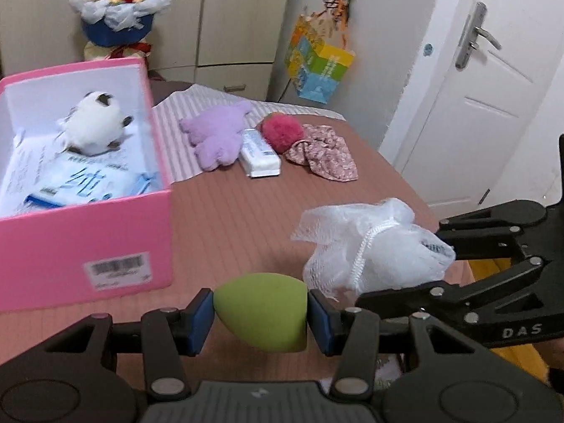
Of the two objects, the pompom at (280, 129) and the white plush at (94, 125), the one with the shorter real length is the pompom.
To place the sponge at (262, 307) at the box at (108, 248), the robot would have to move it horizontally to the left in the image.
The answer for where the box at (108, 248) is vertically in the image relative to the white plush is down.
